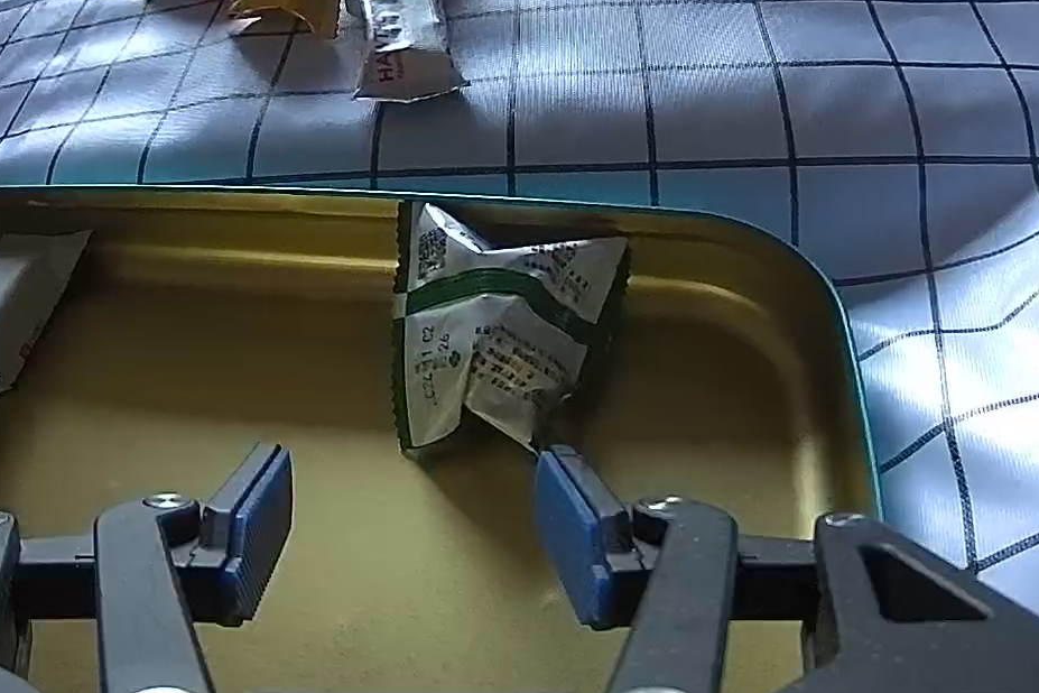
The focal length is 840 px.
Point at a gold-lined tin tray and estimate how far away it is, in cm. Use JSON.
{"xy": [214, 324], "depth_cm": 24.5}
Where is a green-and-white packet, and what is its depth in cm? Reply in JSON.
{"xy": [501, 330], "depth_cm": 19.2}
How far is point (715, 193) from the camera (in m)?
0.221
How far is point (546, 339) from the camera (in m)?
0.197
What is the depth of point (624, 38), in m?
0.255
